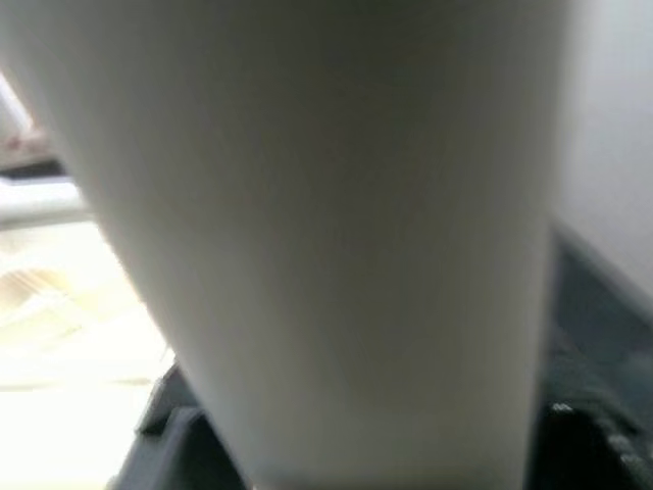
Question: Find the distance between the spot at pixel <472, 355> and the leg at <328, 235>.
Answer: Around 2.4 cm.

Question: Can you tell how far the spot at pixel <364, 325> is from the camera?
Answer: Around 4.5 cm.

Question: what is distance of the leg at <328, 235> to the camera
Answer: Around 4.0 cm.

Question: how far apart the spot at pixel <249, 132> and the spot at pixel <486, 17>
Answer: Around 2.1 cm.

